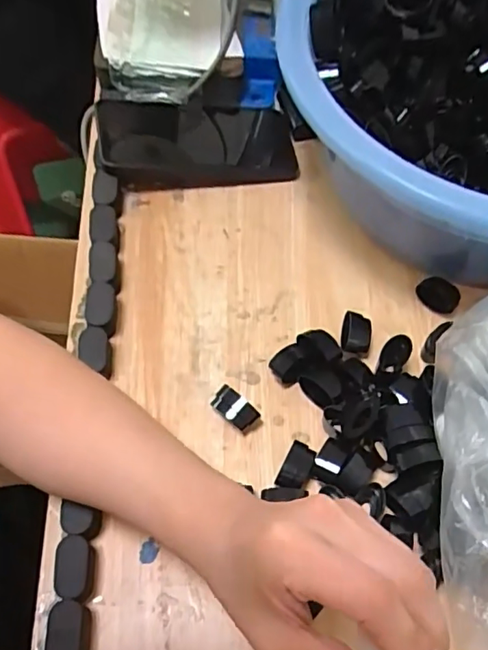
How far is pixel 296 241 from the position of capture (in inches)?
18.88

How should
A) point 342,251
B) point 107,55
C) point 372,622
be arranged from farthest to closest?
point 107,55, point 342,251, point 372,622

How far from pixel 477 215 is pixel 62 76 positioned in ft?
2.23

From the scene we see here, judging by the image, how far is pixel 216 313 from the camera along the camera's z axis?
430 millimetres

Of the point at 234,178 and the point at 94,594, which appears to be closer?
the point at 94,594

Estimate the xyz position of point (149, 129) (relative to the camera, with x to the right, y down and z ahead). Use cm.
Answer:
(-8.1, -16.5, 57.5)

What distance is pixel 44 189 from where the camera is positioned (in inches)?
59.03

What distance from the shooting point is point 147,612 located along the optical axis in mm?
292

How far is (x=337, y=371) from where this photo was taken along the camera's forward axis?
0.38m

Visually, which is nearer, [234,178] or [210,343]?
[210,343]

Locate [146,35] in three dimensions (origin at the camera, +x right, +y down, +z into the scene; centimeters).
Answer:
(-7.7, -23.1, 55.8)

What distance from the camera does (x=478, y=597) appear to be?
213 millimetres

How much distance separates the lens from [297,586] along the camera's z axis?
0.17 meters

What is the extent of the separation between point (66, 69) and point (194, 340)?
0.58 metres

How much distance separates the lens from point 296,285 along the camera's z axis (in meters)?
0.45

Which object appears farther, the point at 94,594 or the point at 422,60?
the point at 422,60

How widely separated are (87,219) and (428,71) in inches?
12.04

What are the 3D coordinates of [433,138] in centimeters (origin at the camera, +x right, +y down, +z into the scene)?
(14.4, -12.9, 43.3)

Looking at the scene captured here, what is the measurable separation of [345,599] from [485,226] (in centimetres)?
28.5

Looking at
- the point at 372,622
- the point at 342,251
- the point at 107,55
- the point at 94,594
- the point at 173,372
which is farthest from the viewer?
the point at 107,55

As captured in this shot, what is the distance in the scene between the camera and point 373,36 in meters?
0.49

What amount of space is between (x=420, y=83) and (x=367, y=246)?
5.56 inches

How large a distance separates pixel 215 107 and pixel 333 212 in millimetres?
148
